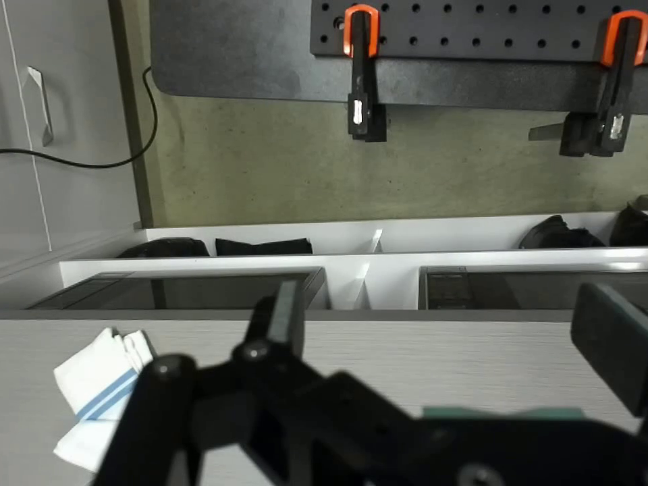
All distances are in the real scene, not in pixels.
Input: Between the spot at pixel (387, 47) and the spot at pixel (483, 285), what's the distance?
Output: roughly 570 millimeters
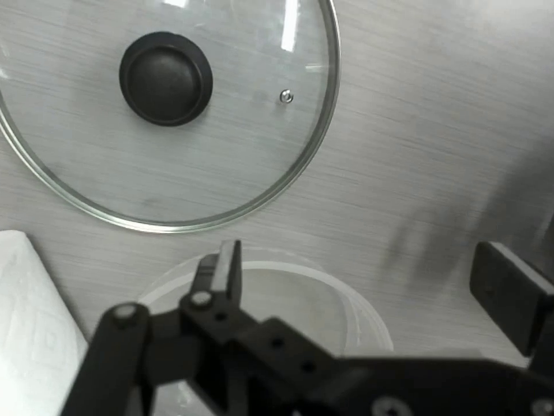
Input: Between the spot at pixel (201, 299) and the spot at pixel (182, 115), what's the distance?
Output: roughly 177 millimeters
